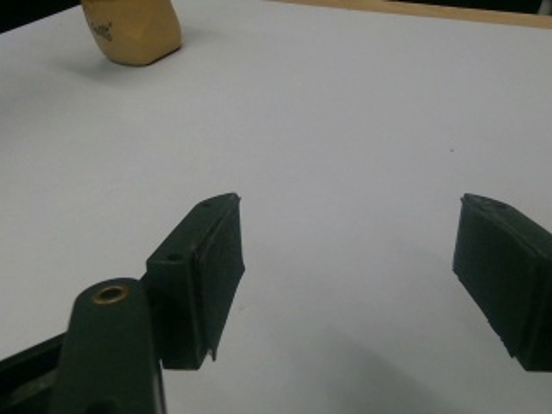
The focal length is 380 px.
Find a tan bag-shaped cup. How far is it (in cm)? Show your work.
Location: (133, 25)
Edge pixels: (92, 32), (180, 32)
Size in the image = 180 - 92 = 88 px
True size: about 7.6 cm
Depth = focal length * true size / size in the image = 380 * 7.6 / 88 = 32.8 cm
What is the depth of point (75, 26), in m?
0.458
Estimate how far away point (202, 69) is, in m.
0.326
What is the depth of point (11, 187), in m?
0.231
